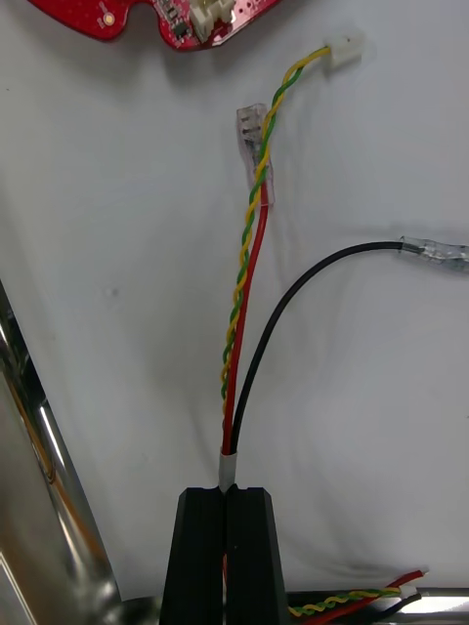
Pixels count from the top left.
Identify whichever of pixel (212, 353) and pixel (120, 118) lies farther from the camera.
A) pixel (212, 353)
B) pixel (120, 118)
A
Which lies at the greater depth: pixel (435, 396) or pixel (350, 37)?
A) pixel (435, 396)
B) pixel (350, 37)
A
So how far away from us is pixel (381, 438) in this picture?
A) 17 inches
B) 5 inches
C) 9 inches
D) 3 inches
B
